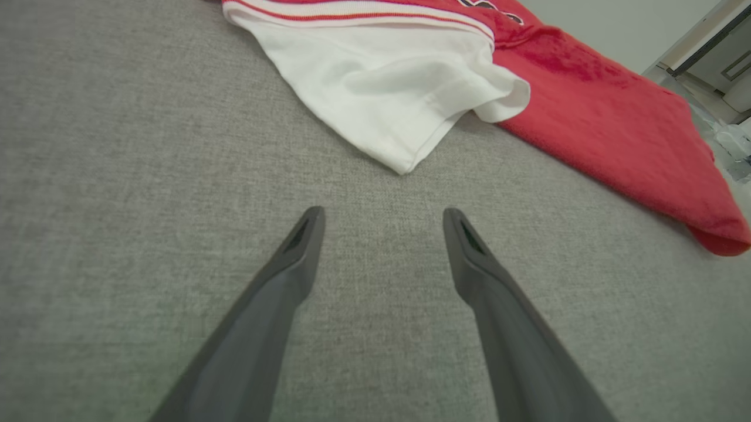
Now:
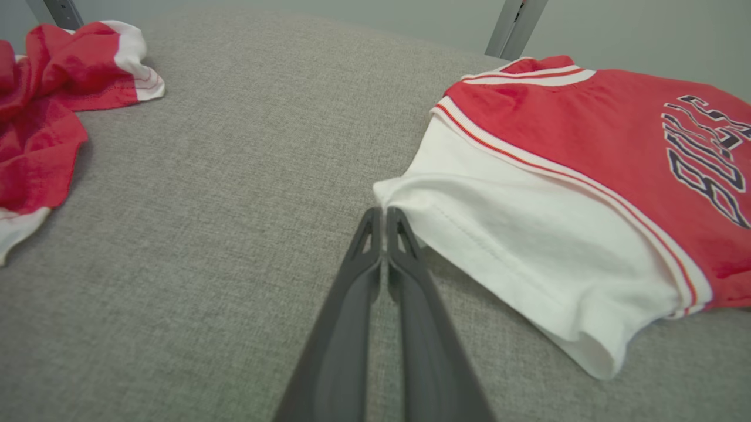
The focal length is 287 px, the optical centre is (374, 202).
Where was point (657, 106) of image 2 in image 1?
out of view
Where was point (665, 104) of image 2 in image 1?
out of view
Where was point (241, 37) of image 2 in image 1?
out of view
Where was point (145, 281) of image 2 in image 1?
out of view
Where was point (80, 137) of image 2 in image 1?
out of view
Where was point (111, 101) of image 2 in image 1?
out of view
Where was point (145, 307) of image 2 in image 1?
out of view
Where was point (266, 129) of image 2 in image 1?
out of view
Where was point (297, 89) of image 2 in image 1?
out of view
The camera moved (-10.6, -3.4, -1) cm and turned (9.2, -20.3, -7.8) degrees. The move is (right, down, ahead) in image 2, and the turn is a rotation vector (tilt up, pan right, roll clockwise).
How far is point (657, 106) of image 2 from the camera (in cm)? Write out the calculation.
Same point in image 1: out of view, so can't triangulate
Depth by eye ~ 20.0 cm
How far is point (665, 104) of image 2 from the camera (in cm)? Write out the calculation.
Same point in image 1: out of view, so can't triangulate
Depth by eye ~ 20.3 cm
